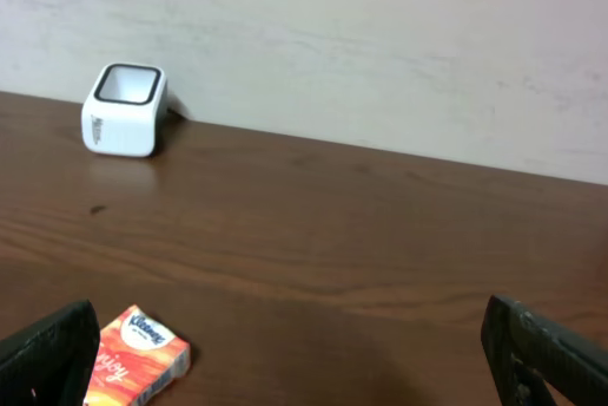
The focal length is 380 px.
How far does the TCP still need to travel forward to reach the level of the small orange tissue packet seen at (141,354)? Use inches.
3.6
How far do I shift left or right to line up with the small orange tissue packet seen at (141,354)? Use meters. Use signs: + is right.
-0.084
